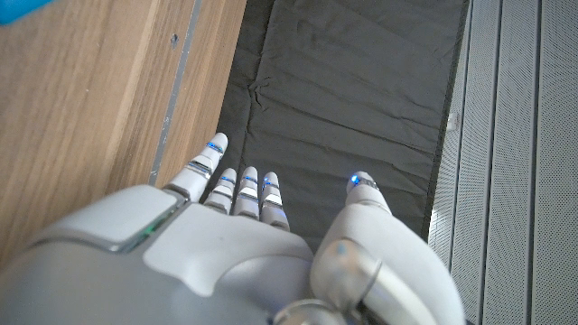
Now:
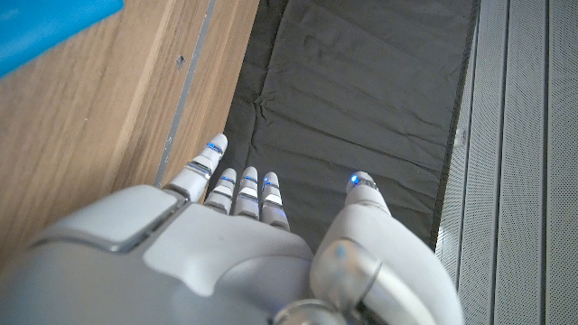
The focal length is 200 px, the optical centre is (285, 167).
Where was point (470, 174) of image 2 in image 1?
[463, 158]
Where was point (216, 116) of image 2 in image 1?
[211, 101]
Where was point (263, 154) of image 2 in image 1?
[259, 140]
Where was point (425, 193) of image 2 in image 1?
[419, 175]
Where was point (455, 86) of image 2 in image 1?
[448, 68]
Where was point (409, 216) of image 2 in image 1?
[403, 197]
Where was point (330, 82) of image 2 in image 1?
[324, 67]
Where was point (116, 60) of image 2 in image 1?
[112, 33]
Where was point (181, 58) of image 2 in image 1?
[175, 36]
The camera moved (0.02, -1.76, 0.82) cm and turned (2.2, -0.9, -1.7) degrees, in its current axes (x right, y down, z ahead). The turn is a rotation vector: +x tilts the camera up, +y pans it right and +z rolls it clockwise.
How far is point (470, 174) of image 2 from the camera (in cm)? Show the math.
In image 1: (463, 158)
Lens distortion: small
Corrected for the turn = (463, 158) rotated by (-2.2, 0.9, 1.7) degrees = (469, 171)
Shift in y = 171 - 174 = -3 px, too small to triangulate
Estimated depth ~ 138.5 cm
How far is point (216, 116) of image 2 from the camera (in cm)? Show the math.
In image 1: (211, 101)
Lens distortion: small
Corrected for the turn = (211, 101) rotated by (-2.2, 0.9, 1.7) degrees = (217, 108)
Shift in y = 108 - 116 = -8 px, too small to triangulate
Estimated depth ~ 42.0 cm
